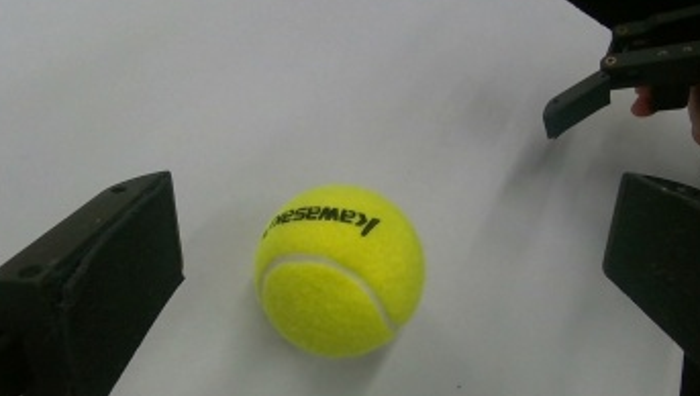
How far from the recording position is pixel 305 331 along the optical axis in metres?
0.154

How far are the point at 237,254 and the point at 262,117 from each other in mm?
79

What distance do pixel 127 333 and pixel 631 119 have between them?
380 millimetres

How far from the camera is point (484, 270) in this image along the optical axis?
0.240 metres

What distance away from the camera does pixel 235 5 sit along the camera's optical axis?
27.0cm

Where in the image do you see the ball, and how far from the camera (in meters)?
[341,270], 0.147 meters

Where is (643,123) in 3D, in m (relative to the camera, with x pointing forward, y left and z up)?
(0.346, -0.230, 0.059)

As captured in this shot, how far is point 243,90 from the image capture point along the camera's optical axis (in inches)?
9.57

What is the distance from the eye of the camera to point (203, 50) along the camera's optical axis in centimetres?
24.7

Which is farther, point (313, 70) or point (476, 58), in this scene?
point (476, 58)

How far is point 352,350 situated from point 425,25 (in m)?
0.248

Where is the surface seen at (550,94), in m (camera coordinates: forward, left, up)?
(0.326, -0.148, 0.077)

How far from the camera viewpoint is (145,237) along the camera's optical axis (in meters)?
0.080

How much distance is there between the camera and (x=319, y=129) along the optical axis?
0.248 meters

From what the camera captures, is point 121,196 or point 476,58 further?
point 476,58

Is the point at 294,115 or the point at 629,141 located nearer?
the point at 294,115

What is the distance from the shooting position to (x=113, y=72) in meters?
0.222

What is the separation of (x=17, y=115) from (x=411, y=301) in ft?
0.634
